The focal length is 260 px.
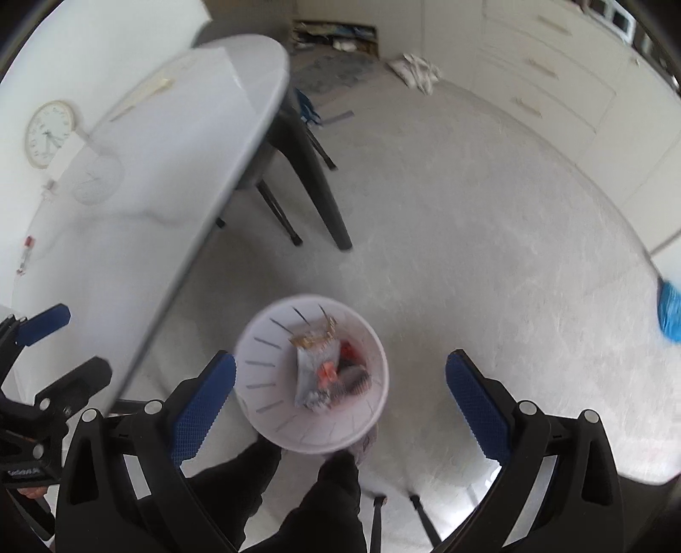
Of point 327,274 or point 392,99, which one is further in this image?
point 392,99

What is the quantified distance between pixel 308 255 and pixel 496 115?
56.71 inches

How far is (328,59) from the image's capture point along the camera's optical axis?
1.64 meters

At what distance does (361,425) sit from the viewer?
1.182ft

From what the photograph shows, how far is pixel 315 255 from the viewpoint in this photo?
3.418 feet

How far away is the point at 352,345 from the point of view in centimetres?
59.7

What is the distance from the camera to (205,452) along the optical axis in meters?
0.82

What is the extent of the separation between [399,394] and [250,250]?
0.84 metres

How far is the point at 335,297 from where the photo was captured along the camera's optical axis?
38.27 inches

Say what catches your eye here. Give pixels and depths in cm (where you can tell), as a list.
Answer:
- white marble-look table (128,204): 26.6 cm
- white slotted waste bin (273,374): 49.9 cm
- round clock (49,132)

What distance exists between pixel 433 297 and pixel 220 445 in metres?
1.02

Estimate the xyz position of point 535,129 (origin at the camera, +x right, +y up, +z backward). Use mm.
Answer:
(1177, 908, -1052)

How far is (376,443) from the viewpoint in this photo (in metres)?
0.78

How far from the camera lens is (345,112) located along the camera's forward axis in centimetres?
132.0

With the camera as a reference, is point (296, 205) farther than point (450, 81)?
No

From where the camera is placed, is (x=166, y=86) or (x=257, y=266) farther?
(x=257, y=266)

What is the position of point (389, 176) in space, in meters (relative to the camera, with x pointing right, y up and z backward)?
(0.227, 0.470, -1.117)

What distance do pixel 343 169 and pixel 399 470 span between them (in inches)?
50.87
